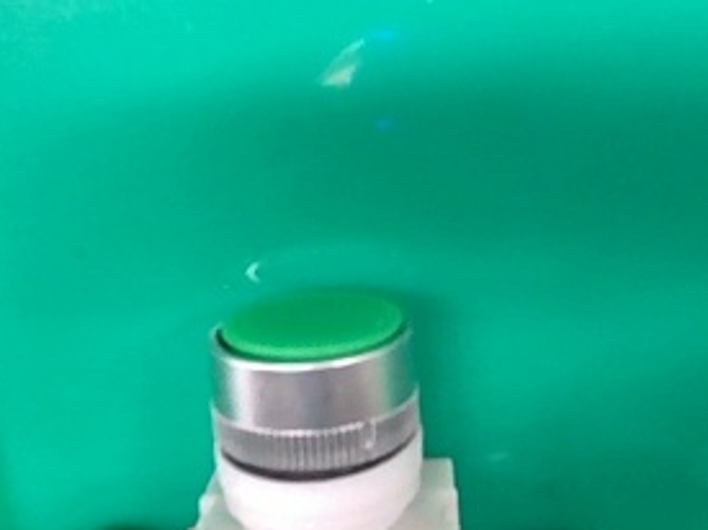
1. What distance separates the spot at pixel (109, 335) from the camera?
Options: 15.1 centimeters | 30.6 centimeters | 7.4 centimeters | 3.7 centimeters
15.1 centimeters
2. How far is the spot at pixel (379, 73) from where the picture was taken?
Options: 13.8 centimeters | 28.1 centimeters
13.8 centimeters
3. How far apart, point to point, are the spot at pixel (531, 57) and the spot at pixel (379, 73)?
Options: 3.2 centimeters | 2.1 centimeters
2.1 centimeters
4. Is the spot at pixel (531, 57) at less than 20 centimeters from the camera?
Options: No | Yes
Yes
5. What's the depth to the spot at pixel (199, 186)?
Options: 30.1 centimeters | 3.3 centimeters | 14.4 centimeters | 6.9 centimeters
14.4 centimeters
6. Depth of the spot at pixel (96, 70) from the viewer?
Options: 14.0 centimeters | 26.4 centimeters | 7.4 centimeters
14.0 centimeters
